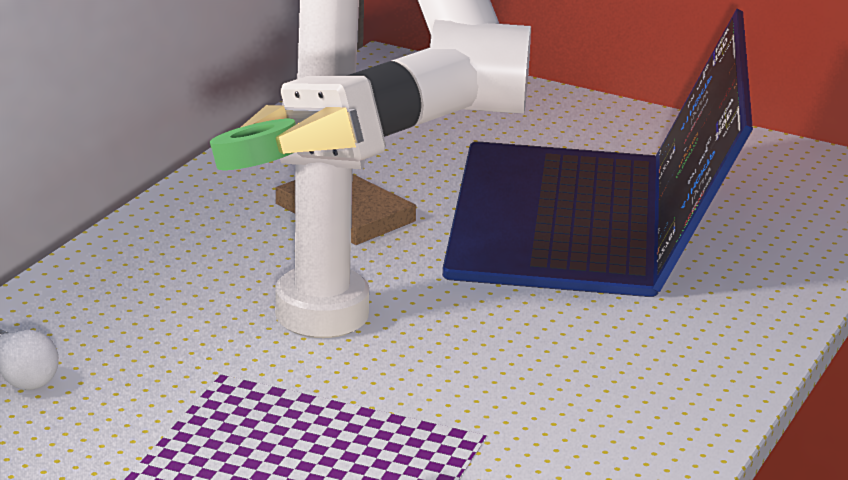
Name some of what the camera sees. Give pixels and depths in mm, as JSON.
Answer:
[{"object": "laptop", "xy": [602, 196], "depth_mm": 2100}]

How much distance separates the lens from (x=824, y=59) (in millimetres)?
2237

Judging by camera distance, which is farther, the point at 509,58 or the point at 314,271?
the point at 314,271

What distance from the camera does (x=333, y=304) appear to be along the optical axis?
183.0 cm

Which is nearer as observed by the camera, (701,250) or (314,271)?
(314,271)

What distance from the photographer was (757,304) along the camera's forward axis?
6.335 feet

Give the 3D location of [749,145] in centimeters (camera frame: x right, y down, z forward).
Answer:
(36.3, -10.5, 226.0)

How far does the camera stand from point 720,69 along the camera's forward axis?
2.06 meters

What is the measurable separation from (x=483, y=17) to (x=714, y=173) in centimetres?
44.7

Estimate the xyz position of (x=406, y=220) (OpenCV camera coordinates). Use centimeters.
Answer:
(-1.8, -2.0, 205.0)

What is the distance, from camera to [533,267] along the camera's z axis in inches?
77.01

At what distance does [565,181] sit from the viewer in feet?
6.99

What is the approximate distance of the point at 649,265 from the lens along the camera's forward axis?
1968 mm

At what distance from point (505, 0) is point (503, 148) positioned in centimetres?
26.5

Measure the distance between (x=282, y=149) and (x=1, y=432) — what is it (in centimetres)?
45.0

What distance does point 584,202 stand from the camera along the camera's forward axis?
208.8cm

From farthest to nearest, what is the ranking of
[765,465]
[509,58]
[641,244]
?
[765,465], [641,244], [509,58]

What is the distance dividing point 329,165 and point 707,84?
49.5cm
